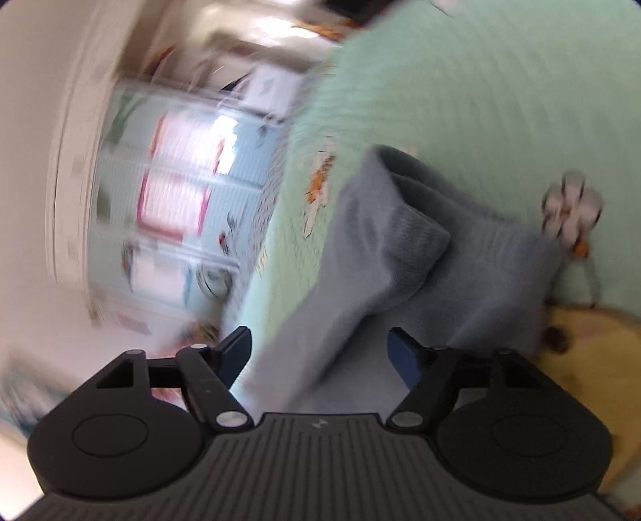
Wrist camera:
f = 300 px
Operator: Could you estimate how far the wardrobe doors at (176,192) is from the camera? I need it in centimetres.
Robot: 228.1 centimetres
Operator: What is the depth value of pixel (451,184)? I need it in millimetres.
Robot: 179 millimetres
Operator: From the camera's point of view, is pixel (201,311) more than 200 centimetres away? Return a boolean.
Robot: true
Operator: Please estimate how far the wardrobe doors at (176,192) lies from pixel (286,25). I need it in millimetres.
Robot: 3297 millimetres
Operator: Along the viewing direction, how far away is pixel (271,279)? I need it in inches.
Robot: 27.2 inches
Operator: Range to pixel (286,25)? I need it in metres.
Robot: 3.478 metres
